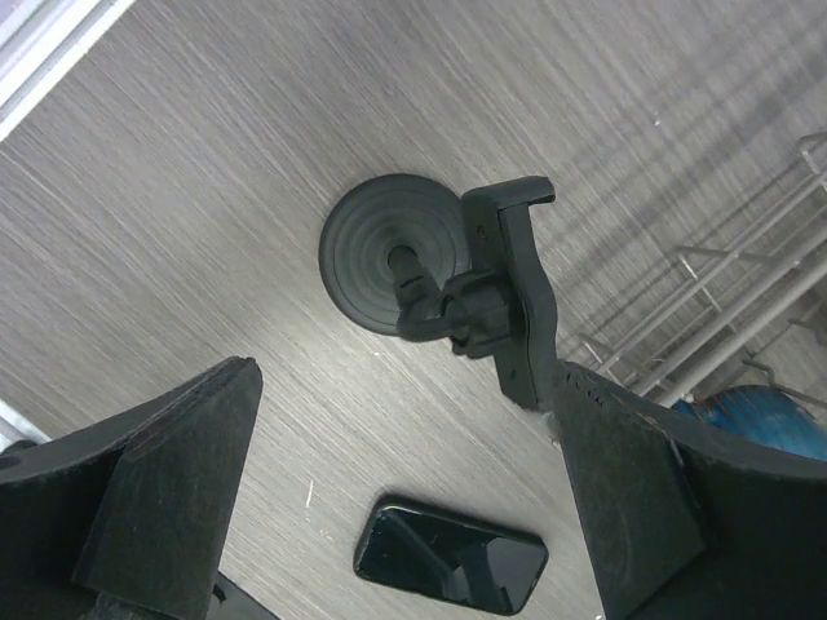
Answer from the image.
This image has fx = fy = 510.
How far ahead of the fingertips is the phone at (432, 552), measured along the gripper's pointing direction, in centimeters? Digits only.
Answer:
2.9
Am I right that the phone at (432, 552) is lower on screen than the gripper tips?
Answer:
yes
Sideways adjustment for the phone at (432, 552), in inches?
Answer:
right: 0.7
